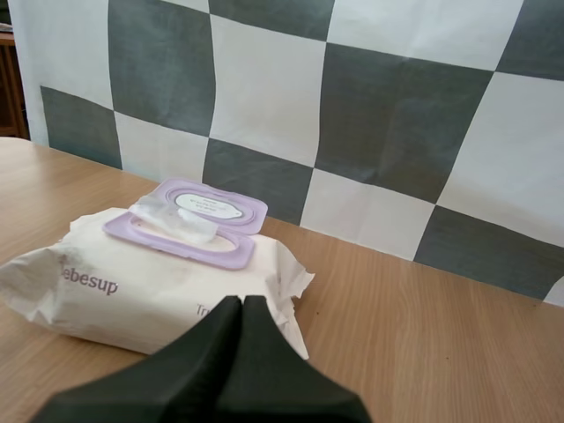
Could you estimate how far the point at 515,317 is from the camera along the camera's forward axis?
14.93 inches

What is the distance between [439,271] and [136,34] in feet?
1.655

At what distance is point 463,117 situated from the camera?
0.336m

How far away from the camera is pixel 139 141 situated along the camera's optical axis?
515 mm

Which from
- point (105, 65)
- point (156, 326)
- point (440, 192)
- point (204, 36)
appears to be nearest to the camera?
point (156, 326)

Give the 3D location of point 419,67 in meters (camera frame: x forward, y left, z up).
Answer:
(0.325, -0.130, 0.142)

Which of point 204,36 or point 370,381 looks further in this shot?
point 204,36

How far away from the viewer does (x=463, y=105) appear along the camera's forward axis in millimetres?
330

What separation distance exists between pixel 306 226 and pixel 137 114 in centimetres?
29.5

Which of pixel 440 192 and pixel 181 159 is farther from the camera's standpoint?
pixel 181 159

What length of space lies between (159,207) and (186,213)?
2.2 centimetres

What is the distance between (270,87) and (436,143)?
0.201 m

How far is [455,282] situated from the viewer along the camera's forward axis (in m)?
0.421

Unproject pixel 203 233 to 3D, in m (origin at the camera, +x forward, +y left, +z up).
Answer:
(0.277, 0.065, -0.015)

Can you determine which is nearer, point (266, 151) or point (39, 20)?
point (266, 151)

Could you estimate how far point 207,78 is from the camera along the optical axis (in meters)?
0.446

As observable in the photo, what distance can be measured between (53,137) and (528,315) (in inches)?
29.30

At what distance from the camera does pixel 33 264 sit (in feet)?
0.785

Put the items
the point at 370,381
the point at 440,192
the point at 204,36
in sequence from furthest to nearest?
1. the point at 204,36
2. the point at 440,192
3. the point at 370,381

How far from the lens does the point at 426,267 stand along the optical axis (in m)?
0.441

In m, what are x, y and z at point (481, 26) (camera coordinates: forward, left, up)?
(0.297, -0.174, 0.166)

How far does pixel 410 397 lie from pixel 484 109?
0.271 metres

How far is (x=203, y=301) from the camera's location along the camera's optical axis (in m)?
0.230
